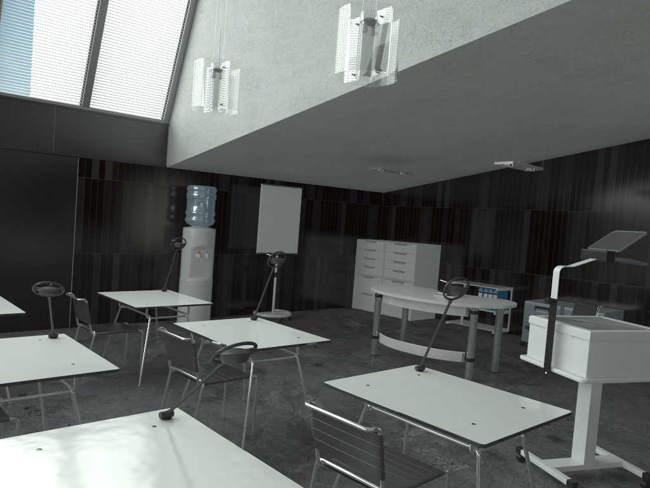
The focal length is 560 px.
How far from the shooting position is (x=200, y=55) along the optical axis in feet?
21.7

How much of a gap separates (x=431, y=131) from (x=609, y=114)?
1.73 metres

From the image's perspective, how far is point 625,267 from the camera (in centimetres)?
677

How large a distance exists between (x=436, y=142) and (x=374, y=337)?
2307 millimetres

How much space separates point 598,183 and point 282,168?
4012 millimetres

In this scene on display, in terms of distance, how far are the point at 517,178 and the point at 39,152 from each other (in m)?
6.08

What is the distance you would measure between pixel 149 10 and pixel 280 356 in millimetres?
4223

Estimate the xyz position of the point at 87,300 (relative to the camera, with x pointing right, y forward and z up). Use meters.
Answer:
(-2.81, 6.66, -0.66)

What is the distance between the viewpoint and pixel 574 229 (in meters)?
7.26

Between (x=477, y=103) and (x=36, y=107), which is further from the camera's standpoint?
(x=36, y=107)

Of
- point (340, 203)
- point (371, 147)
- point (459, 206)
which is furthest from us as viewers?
point (340, 203)

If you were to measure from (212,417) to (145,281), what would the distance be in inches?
139

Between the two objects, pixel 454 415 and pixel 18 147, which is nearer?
pixel 454 415

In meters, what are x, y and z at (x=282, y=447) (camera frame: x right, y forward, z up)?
(-0.27, 3.55, -1.28)

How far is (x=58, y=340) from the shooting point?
3232mm

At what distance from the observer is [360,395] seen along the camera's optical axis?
256 centimetres

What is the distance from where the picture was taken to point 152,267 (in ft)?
23.4

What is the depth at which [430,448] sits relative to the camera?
3681mm

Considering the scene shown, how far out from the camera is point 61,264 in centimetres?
644

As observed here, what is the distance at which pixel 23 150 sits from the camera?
6078 millimetres

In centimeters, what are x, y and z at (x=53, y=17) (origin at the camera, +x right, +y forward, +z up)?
(-286, 594, 239)

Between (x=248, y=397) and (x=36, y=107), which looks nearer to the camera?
(x=248, y=397)

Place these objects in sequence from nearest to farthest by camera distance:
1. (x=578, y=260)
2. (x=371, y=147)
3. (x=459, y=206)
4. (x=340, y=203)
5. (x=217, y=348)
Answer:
1. (x=217, y=348)
2. (x=371, y=147)
3. (x=578, y=260)
4. (x=459, y=206)
5. (x=340, y=203)
